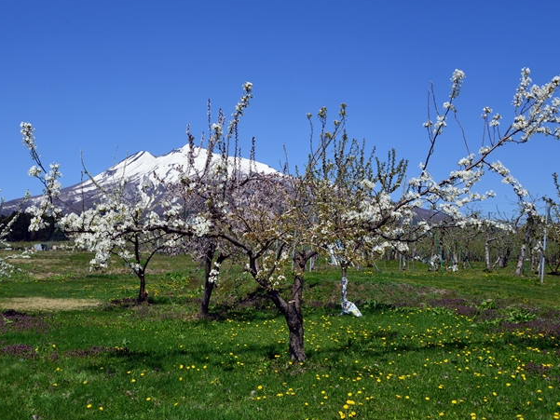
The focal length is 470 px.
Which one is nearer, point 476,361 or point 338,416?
point 338,416

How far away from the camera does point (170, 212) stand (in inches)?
452

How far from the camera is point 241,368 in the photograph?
12441 millimetres

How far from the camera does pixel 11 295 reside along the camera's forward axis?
3229 cm

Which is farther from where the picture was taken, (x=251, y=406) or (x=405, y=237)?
(x=405, y=237)

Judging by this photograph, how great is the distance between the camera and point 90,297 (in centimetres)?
3245

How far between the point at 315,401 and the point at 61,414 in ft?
16.7

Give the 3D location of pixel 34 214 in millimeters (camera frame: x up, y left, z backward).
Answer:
(-117, 5875, -10758)

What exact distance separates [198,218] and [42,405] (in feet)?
17.2

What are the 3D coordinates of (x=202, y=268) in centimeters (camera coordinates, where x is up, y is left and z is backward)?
(-654, 863, -5128)

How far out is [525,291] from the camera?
114 feet

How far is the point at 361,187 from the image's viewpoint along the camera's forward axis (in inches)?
550

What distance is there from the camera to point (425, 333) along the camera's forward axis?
1782 centimetres

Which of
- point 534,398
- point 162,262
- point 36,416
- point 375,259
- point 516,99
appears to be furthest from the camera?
point 162,262

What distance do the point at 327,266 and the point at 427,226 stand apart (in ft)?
162

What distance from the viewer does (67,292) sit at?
34863 millimetres

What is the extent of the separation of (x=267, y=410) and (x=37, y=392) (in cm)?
521

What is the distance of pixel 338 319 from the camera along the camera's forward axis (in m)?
21.1

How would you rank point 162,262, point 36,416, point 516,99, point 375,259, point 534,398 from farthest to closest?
point 162,262 → point 375,259 → point 516,99 → point 534,398 → point 36,416

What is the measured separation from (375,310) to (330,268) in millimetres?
35552

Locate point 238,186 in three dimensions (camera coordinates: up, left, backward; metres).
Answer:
(0.95, 1.74, -19.09)

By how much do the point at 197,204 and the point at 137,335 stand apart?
22.6 ft
